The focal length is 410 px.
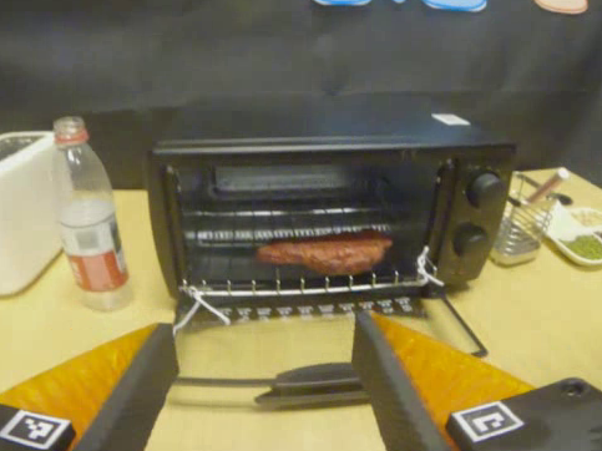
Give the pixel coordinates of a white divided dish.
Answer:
(595, 237)

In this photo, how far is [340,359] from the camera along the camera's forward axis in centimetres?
32.8

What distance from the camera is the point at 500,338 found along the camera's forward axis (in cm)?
33.3

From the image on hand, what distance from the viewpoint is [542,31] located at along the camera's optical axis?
635 millimetres

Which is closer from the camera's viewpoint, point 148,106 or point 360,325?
point 360,325

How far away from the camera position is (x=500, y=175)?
32.7 cm

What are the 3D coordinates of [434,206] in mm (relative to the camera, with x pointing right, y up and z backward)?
(121, 16, -347)

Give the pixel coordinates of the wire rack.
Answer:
(302, 293)

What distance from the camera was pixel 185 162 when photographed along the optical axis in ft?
1.007

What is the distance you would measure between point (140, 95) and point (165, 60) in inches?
3.10

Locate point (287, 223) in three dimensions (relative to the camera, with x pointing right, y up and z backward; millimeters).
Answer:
(-16, 2, -468)

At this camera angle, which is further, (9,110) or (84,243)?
(9,110)

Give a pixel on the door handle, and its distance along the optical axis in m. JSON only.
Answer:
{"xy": [314, 380], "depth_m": 0.281}

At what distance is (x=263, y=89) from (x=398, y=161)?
0.383 m

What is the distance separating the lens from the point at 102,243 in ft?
1.107

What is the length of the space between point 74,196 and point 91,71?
37.5 cm

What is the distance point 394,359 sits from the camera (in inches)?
4.73

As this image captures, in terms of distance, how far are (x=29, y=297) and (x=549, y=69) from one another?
3.310ft

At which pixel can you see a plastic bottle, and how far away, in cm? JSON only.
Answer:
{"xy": [90, 216], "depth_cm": 32.1}

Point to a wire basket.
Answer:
(526, 222)

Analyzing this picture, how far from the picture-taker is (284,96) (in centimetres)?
62.9

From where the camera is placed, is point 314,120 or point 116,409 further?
point 314,120

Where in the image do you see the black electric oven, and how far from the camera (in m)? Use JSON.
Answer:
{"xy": [327, 153], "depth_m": 0.312}
